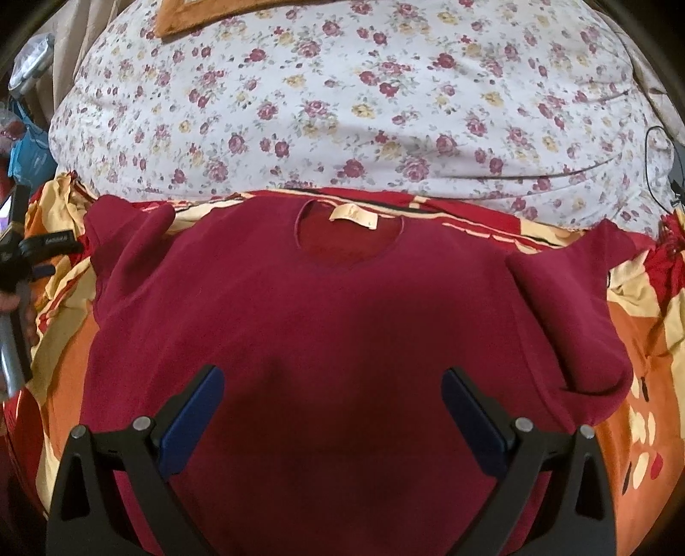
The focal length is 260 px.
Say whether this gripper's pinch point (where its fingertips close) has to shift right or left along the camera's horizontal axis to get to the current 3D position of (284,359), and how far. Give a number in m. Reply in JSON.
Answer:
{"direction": "left", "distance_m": 0.030}

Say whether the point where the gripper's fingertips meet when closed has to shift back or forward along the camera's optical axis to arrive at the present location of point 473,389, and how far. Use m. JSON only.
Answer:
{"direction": "back", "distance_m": 0.045}

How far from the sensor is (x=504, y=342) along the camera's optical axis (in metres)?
0.155

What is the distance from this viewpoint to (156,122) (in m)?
0.297

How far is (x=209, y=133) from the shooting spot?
0.955 ft

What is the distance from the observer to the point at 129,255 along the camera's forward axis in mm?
199

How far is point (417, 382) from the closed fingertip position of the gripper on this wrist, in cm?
5.6

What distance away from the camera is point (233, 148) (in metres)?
0.298

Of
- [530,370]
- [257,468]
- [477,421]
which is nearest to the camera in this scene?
[477,421]

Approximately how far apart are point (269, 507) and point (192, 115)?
0.453 meters

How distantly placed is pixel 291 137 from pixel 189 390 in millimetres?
299

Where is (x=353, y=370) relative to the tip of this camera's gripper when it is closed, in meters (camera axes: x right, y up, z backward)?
(0.013, -0.011, -0.025)

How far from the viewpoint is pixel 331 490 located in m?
0.107

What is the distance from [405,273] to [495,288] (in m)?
0.079

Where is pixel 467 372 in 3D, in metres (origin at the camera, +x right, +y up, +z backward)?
(0.087, -0.051, -0.146)

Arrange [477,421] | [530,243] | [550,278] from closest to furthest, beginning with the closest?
[477,421], [550,278], [530,243]

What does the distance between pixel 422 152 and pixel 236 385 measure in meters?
0.296

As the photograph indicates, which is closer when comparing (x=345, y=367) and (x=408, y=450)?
(x=408, y=450)

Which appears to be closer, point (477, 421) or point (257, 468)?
point (477, 421)

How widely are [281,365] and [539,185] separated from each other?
1.215ft

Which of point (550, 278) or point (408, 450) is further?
point (550, 278)

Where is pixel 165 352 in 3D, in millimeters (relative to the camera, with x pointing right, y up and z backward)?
(-119, -43, -158)

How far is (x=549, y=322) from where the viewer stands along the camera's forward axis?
0.485ft

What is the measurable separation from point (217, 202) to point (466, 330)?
336 millimetres

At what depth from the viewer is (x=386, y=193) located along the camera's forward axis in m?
0.294

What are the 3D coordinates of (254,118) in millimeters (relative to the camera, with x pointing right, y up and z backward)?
(-98, 224, -276)

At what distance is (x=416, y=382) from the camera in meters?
0.146
